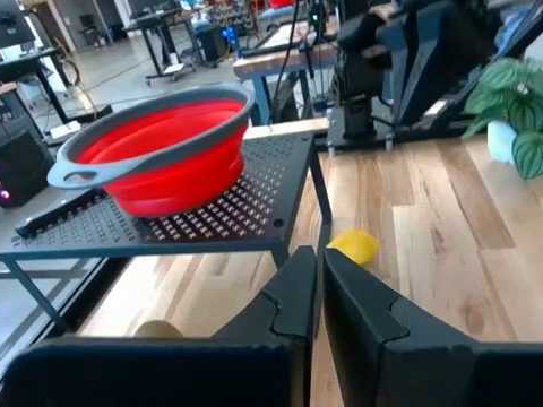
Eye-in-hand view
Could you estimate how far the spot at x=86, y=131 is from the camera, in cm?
41.8 centimeters
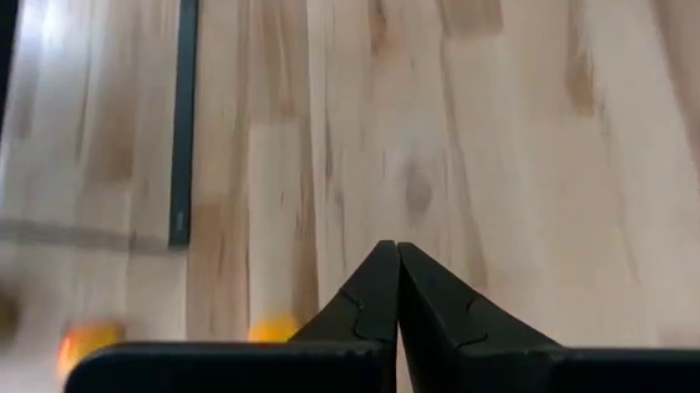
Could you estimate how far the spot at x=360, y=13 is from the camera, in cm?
28.9 centimeters
